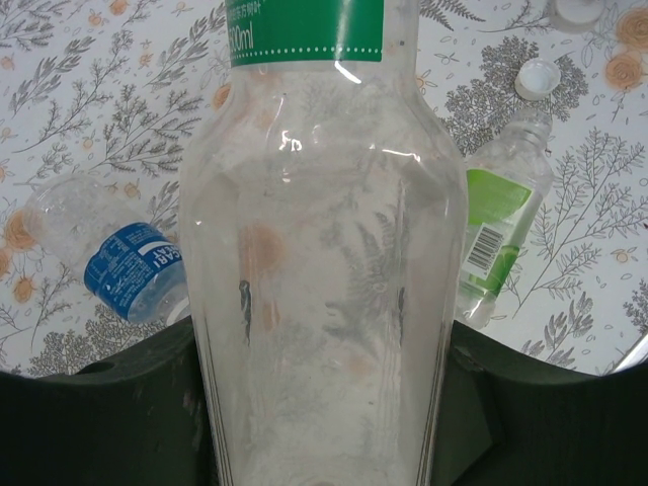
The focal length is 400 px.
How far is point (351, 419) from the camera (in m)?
0.084
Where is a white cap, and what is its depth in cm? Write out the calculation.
Pixel: (539, 76)
Endpoints: (519, 95), (553, 62)
Size in the image = sqrt((553 - 519)^2 + (95 - 62)^2) = 47 px
Actual size ≈ 3.7 cm
Depth = focal length * actual size / size in the image = 400 * 3.7 / 47 = 31.5 cm
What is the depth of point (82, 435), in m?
0.054
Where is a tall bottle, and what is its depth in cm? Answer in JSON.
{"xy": [509, 171], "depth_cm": 26.1}
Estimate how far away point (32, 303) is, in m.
0.346
